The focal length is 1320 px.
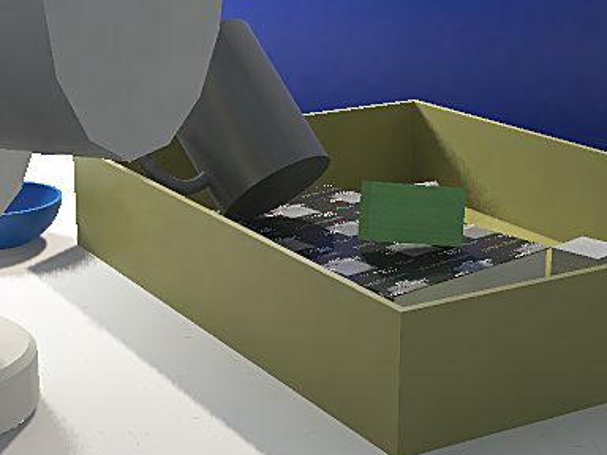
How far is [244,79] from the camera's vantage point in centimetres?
87.8

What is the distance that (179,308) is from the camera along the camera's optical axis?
32.11 inches

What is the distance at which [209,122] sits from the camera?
0.874 meters

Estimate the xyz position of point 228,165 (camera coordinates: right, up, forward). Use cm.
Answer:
(-5.0, 4.1, 86.8)

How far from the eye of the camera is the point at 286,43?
1344 mm

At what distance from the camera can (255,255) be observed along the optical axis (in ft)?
2.359

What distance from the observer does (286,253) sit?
0.689m

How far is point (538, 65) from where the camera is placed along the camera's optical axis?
1.316 metres

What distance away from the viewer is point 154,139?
0.331m

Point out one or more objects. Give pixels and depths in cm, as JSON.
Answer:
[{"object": "mug", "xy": [244, 133], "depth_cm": 86.6}, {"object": "block", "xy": [411, 214], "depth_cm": 84.2}]

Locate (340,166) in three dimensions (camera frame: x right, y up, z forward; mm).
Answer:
(29, 48, 1055)
